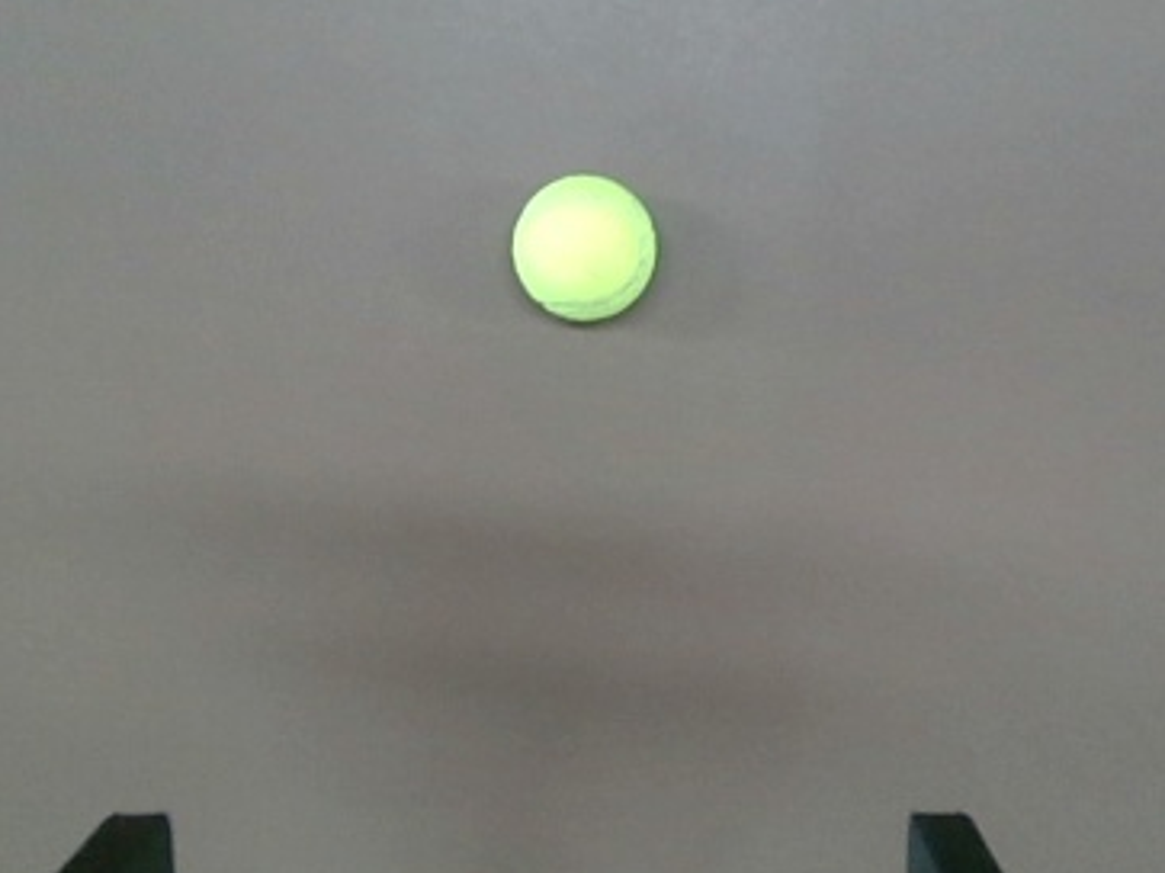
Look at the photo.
- I'd like to know the width of the tennis ball @ [582, 235].
1. 2.9 cm 2. 1.3 cm 3. 6.3 cm 4. 13.8 cm
- 3. 6.3 cm
